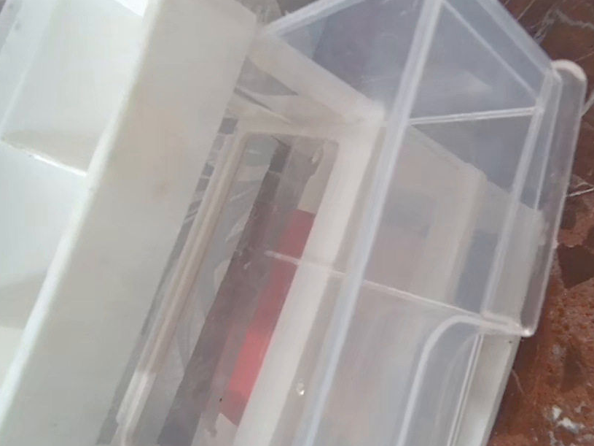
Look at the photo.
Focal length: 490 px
**How far does the spot at pixel 47,300 lie from the point of view of this shot? Report lengths in cm.**
16.7 cm

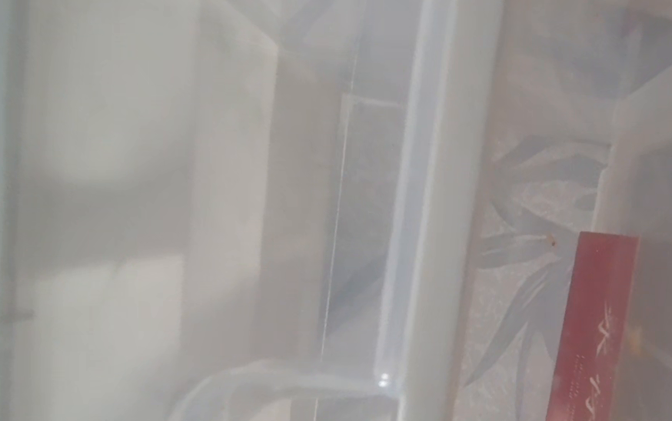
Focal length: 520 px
**How far does the spot at pixel 24,81 lie from the point of view of this shot? Report lengths in cm.**
9.1 cm

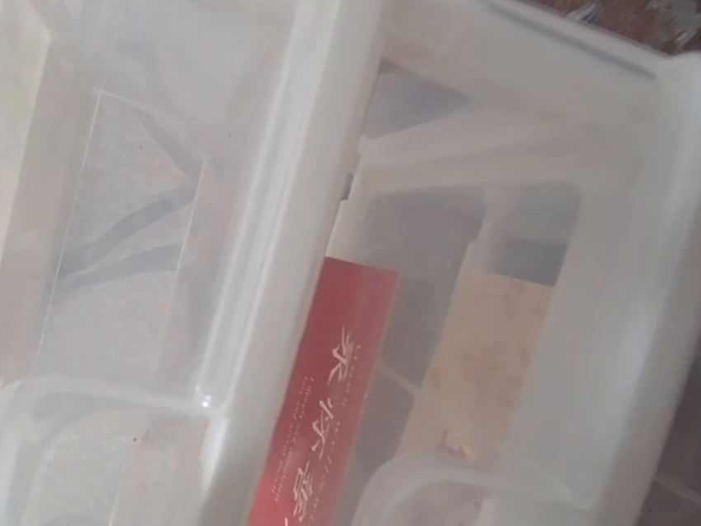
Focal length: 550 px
**How far does the spot at pixel 609,320 lie from the point of view of this shot? Report lengths in cm.**
11.5 cm

